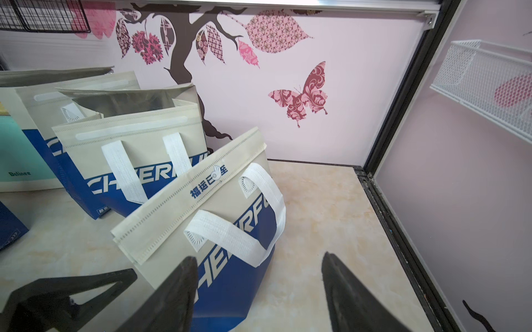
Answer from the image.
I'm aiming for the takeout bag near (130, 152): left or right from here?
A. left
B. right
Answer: A
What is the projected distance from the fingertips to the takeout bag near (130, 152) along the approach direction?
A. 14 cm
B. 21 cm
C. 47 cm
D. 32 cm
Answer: B
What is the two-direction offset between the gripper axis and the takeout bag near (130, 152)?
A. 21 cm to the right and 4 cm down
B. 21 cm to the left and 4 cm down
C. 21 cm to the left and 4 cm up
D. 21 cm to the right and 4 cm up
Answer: B
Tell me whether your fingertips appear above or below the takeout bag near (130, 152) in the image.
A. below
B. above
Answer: A
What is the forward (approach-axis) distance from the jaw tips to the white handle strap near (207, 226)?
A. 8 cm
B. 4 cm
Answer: A
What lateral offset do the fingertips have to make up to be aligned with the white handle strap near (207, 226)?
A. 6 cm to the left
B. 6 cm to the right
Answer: A
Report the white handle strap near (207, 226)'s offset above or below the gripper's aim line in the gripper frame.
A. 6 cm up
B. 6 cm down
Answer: B
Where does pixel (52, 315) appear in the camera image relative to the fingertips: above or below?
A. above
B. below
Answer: B
